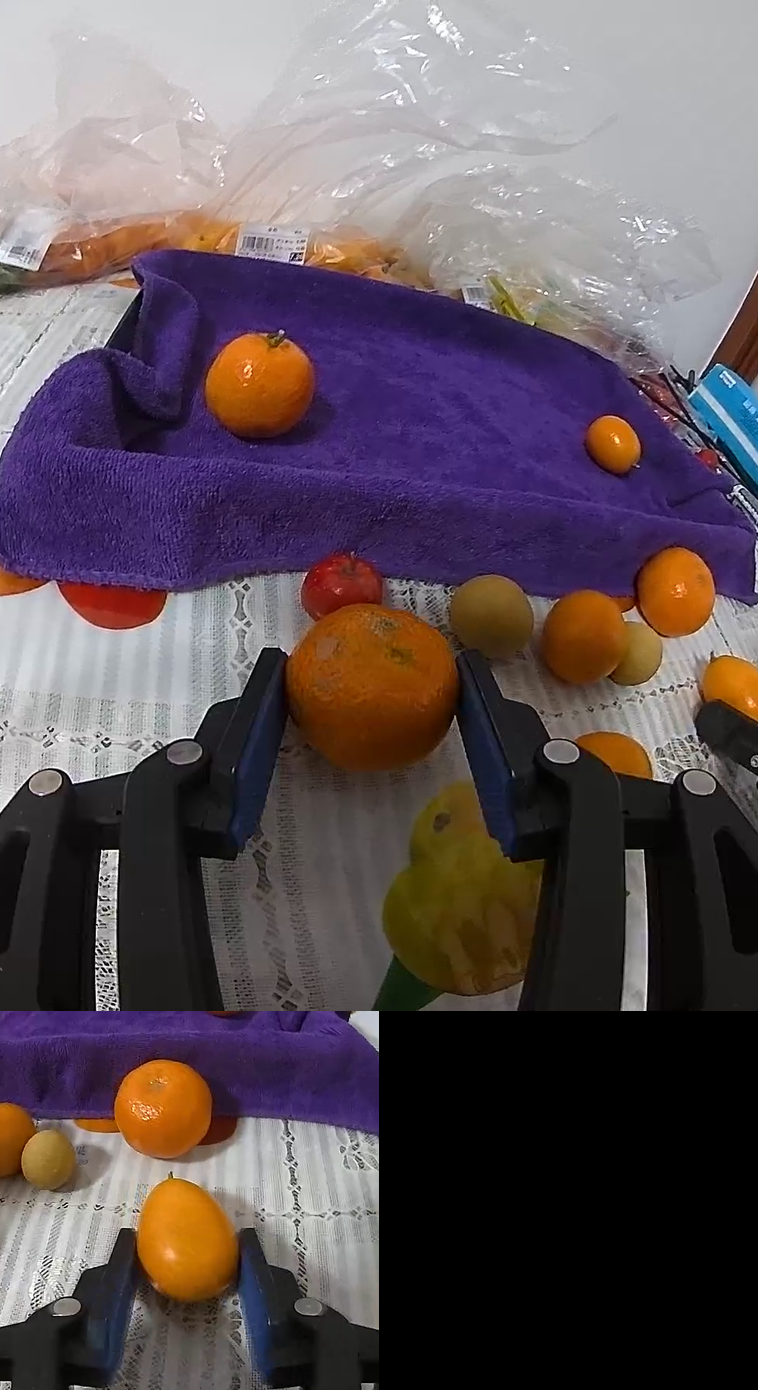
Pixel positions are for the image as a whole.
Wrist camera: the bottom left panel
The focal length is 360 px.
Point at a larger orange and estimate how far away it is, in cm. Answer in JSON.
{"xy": [163, 1109], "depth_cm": 13.5}
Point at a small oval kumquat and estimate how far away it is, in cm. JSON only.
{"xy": [187, 1240], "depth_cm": 10.1}
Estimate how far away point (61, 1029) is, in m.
0.223
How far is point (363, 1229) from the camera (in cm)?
12.6
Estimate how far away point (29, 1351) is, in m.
0.060
